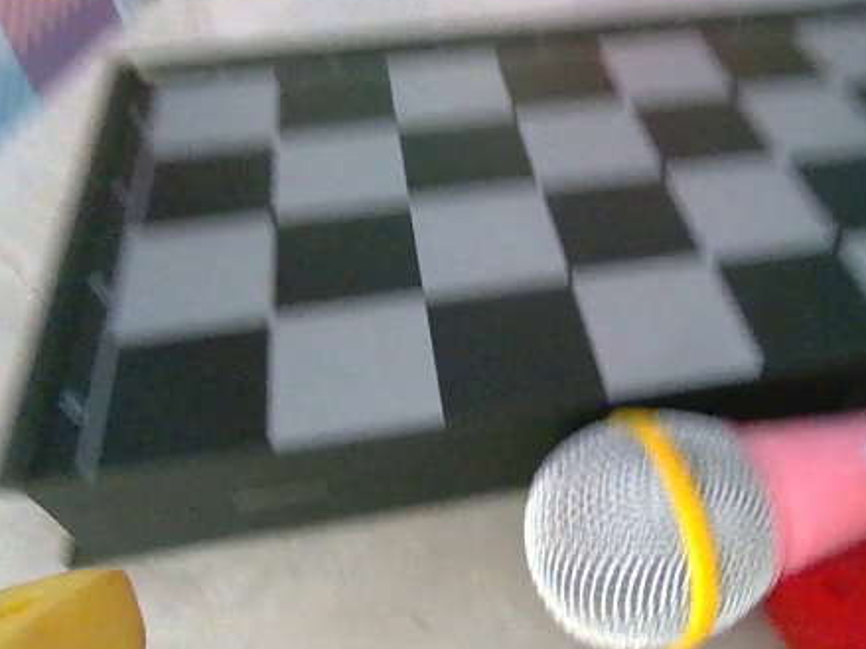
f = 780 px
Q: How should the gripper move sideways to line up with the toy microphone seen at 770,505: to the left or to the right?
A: right
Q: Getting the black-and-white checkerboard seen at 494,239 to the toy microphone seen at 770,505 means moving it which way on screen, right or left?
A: right
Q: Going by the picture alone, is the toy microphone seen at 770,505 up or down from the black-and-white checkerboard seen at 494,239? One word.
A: down
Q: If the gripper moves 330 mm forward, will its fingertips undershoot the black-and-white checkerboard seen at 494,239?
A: No
